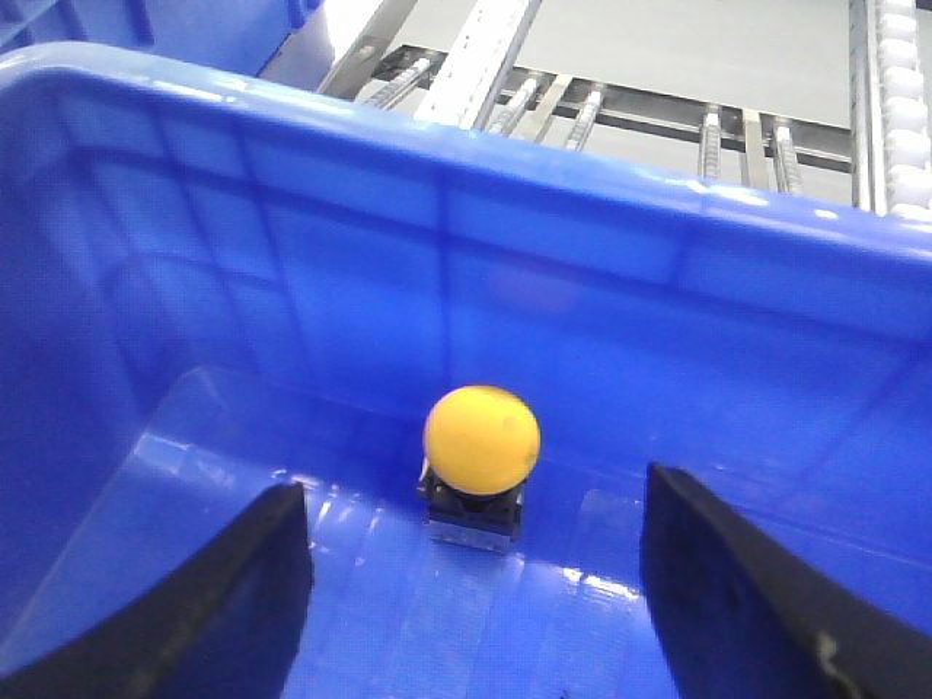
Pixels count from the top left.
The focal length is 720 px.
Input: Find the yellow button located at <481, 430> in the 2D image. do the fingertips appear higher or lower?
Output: The fingertips are lower in the 2D image.
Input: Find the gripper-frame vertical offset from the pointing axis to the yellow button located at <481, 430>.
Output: Shift 4.2 cm down.
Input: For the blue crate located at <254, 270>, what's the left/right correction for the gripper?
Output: 8.1 cm to the left.
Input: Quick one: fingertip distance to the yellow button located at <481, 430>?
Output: It's 11.9 cm.
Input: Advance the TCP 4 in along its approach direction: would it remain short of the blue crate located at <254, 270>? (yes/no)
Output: yes
